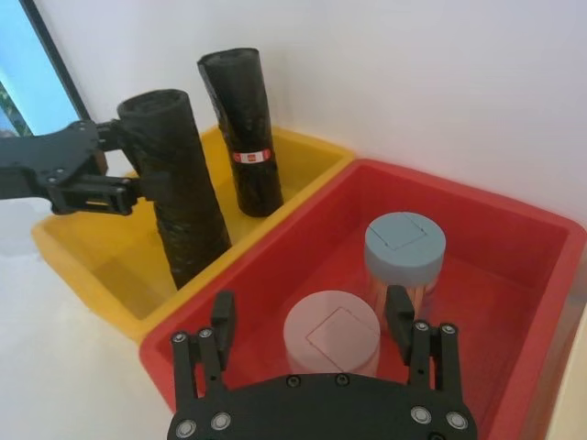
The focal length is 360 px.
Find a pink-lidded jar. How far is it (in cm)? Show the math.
Position in the image: (333, 333)
Edge pixels: (283, 329), (379, 334)
Apparent span = √((379 - 283)² + (334 - 329)²) = 96 px
Physical span ≈ 4.8 cm
Depth = focal length × physical span / apparent span = 360 × 4.8 / 96 = 18.0 cm
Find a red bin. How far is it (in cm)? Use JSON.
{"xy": [515, 275], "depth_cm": 27.2}
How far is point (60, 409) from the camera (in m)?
0.252
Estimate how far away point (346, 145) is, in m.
0.346
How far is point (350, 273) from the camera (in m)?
0.304
